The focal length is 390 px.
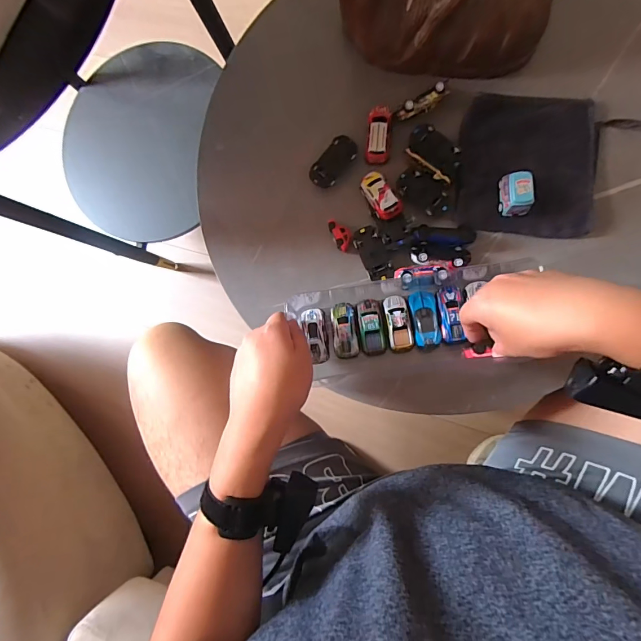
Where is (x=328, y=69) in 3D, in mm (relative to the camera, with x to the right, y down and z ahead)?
(10, -311, 499)

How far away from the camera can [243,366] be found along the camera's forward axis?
37.5 centimetres

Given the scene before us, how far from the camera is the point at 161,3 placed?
0.90m

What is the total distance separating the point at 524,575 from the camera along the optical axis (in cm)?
27.8

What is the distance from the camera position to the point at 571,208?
17.17 inches

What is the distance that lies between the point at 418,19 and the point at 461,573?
52.4 cm

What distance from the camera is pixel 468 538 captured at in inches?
12.64

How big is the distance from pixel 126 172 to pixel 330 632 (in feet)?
2.81

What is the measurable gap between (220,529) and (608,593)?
282mm

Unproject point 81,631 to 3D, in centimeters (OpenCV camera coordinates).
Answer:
(-32.4, 42.2, 50.9)

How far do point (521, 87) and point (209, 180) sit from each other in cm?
41.1

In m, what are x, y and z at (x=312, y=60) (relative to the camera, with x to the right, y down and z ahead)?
(-0.010, -0.325, 0.501)

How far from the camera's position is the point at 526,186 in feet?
1.39

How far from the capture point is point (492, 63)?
17.50 inches

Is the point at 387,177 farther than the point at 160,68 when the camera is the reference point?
No

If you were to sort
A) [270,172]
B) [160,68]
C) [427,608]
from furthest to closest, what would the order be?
1. [160,68]
2. [270,172]
3. [427,608]

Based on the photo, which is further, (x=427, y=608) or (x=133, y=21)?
(x=133, y=21)

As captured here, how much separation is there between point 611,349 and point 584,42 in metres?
0.41

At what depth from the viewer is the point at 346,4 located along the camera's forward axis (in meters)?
0.44

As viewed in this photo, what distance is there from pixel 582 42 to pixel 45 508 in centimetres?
99.5

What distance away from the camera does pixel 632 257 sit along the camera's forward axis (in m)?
0.44

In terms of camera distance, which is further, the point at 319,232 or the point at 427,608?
the point at 319,232

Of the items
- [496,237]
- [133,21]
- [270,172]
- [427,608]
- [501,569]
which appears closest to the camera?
[427,608]
